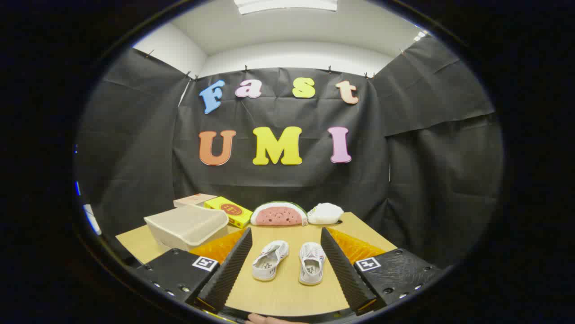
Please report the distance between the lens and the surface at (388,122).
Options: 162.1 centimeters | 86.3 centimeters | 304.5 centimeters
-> 86.3 centimeters
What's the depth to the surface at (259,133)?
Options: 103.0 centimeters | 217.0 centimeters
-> 103.0 centimeters
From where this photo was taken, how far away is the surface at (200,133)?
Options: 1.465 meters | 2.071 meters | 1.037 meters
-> 1.037 meters
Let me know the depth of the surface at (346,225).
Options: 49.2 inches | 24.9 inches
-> 24.9 inches
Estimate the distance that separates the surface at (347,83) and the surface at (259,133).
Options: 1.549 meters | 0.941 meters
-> 0.941 meters
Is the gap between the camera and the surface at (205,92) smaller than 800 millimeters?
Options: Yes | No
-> No
